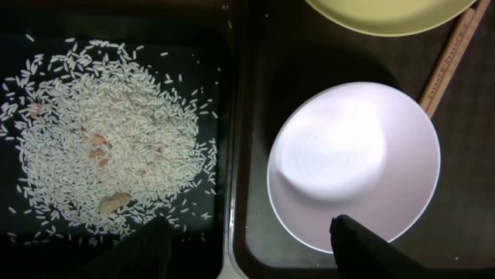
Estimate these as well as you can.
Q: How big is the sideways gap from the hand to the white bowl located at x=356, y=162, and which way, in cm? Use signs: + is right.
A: 9.2
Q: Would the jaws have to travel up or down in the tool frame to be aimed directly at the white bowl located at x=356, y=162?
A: down
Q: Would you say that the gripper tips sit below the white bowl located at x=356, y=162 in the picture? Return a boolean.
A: true
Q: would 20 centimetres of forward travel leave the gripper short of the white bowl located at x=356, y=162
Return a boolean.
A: false
